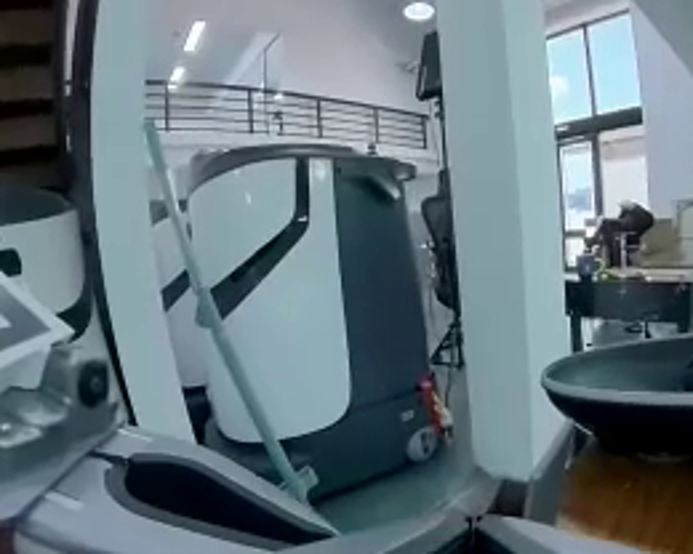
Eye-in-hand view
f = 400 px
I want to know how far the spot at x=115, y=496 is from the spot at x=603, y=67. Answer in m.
7.141 m
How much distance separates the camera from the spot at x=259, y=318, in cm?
111.4 cm
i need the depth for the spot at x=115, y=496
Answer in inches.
4.9 in
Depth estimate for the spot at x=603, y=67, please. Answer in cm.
507.4 cm
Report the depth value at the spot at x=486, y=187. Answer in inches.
39.6 in
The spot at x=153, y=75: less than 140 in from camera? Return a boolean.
false
